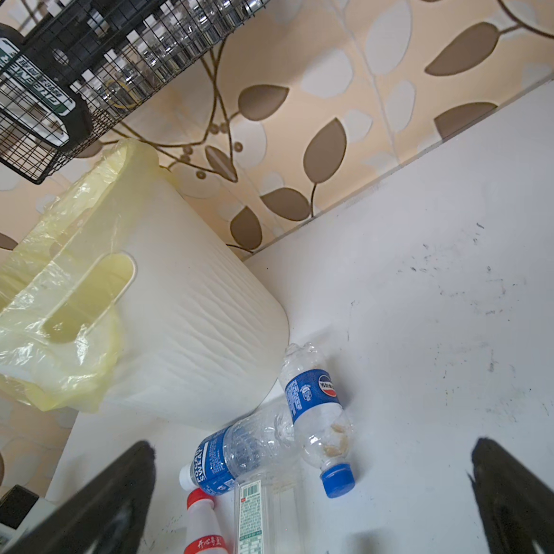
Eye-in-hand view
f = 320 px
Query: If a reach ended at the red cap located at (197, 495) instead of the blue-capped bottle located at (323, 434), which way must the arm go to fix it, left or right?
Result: right
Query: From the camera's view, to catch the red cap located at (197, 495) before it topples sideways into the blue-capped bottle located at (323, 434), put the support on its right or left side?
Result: right
